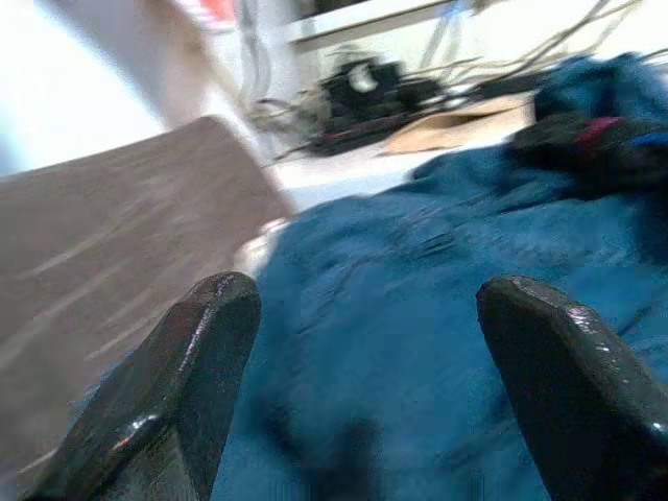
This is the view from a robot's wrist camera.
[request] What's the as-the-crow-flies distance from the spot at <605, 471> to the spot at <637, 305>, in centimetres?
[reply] about 13.3 centimetres
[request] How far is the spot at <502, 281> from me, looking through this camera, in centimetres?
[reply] about 9.5 centimetres
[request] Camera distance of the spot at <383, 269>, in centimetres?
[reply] about 22.6 centimetres
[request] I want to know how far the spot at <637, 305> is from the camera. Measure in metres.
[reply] about 0.167 metres
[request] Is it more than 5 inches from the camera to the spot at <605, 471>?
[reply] no
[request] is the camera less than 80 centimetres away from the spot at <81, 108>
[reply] yes
